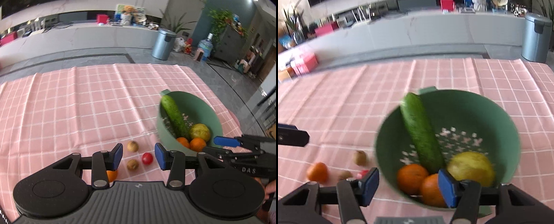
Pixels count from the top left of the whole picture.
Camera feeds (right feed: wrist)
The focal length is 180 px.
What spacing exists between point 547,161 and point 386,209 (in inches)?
11.29

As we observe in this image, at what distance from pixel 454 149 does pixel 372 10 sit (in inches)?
73.13

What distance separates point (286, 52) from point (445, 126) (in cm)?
242.0

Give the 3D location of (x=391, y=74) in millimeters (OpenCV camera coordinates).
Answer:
(-70, -114, 526)

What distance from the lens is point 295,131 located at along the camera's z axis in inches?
6.49

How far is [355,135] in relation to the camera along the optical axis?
1.191 feet

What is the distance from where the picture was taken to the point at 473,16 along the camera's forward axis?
139.7 cm

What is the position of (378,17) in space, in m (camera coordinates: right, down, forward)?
(-0.376, -0.986, 1.660)

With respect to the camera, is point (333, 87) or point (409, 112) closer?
point (409, 112)

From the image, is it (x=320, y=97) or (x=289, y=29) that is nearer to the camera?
(x=320, y=97)

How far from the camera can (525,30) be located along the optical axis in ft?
3.858

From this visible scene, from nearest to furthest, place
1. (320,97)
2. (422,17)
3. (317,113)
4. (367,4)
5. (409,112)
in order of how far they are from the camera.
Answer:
1. (409,112)
2. (317,113)
3. (320,97)
4. (422,17)
5. (367,4)

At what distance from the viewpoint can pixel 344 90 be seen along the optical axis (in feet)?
1.663

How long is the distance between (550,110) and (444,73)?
297 millimetres

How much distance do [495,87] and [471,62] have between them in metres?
0.126

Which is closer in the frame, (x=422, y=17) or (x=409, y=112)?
(x=409, y=112)

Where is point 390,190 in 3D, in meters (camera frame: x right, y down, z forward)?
(-0.040, 0.123, 0.262)

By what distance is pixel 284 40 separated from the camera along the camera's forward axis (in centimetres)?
175.3

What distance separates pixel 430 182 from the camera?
20.2 centimetres

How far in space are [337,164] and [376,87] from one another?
0.810 feet

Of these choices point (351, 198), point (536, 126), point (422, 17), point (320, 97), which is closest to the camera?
point (351, 198)

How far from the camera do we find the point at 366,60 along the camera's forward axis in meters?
1.632

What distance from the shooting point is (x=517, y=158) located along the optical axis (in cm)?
18.5
